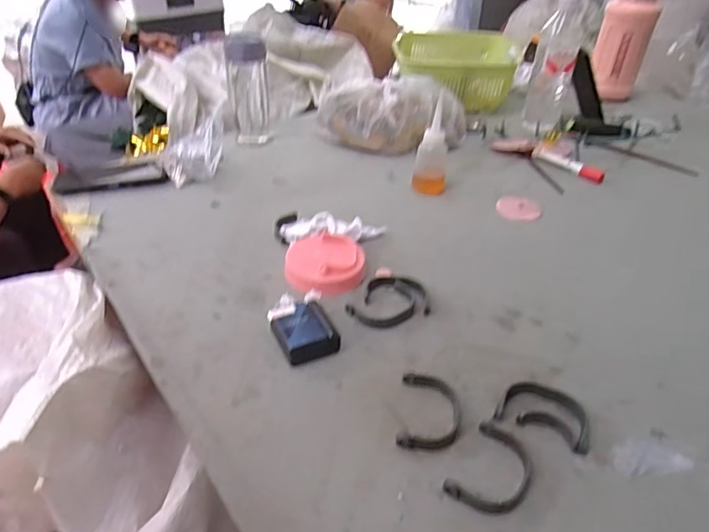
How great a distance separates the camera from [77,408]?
432 millimetres

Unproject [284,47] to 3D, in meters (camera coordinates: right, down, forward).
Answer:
(-0.189, -0.582, 1.372)

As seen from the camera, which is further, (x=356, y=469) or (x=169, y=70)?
(x=169, y=70)

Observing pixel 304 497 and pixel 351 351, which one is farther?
pixel 351 351

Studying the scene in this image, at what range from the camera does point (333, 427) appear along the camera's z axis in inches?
17.63

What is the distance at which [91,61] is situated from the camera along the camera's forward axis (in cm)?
162.4

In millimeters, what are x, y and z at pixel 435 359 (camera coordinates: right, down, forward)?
(81, 93, 523)

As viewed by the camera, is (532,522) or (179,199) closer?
(532,522)

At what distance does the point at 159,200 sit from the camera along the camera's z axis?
2.453ft

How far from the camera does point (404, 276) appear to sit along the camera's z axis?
2.015 feet

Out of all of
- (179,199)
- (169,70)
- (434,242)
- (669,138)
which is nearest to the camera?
(434,242)

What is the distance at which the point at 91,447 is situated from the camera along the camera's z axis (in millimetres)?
452

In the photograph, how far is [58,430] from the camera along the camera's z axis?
406 millimetres

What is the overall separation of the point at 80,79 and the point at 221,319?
1.517 metres

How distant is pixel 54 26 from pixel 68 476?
1656 mm

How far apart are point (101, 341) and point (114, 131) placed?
1.063m

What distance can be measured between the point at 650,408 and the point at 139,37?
2139 millimetres

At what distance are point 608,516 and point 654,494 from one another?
46 millimetres

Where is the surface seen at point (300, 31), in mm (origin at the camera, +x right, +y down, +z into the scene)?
(-144, -625, 1375)

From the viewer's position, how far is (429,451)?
17.14 inches

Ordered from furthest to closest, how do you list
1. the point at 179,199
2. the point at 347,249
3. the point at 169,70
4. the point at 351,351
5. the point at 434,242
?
the point at 169,70, the point at 179,199, the point at 434,242, the point at 347,249, the point at 351,351

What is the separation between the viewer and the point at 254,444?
17.14 inches

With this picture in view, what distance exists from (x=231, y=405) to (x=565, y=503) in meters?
0.285
